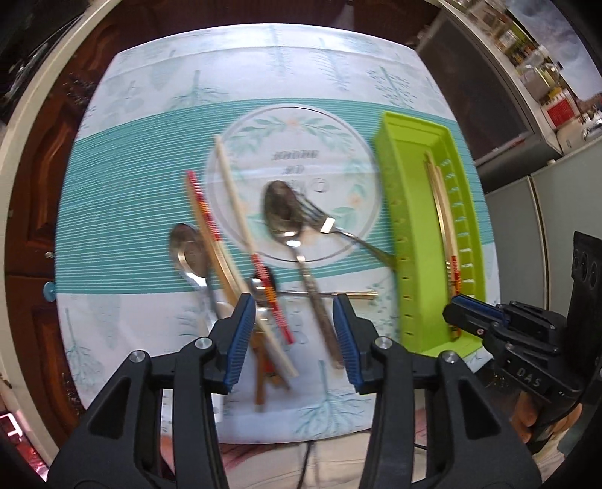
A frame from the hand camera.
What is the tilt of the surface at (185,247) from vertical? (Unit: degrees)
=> Approximately 78 degrees
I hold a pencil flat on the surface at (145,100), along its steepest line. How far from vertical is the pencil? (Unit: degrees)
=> Approximately 90 degrees
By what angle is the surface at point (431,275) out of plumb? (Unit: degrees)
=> Approximately 90 degrees
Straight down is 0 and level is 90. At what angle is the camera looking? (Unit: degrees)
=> Approximately 13 degrees
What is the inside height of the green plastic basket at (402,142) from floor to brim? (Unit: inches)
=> Approximately 1.8 inches
